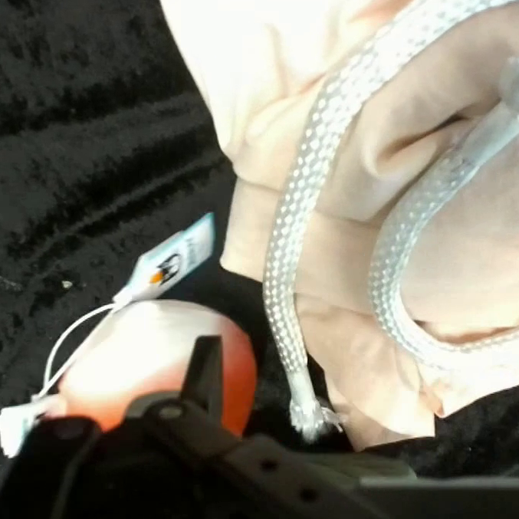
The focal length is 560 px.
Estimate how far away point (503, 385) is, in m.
0.282
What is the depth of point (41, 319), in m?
0.283
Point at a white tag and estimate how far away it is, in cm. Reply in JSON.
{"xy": [19, 417], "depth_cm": 23.0}
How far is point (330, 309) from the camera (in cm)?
24.6
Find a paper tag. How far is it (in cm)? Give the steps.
Position in the image: (179, 254)
Edge pixels: (114, 299), (214, 232)
Size in pixels = √((214 - 114)² + (299 - 232)²) = 120 px
True size ≈ 6.0 cm
Distance from the camera = focal length × true size / size in pixels = 560 × 6.0 / 120 = 28.0 cm
